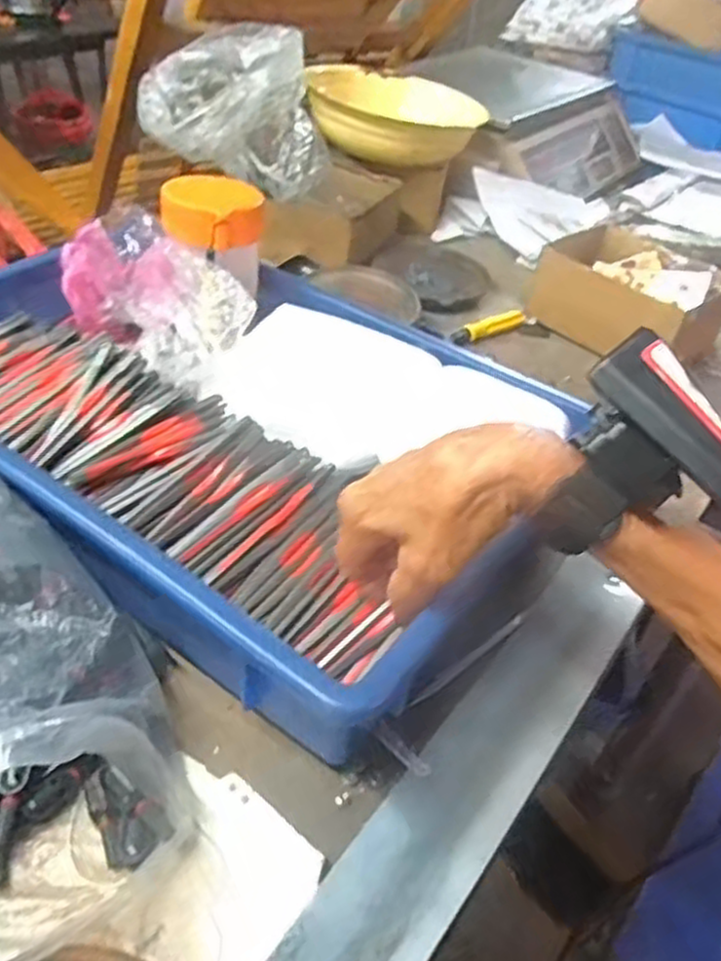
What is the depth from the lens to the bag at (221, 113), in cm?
69.6
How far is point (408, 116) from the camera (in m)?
0.783
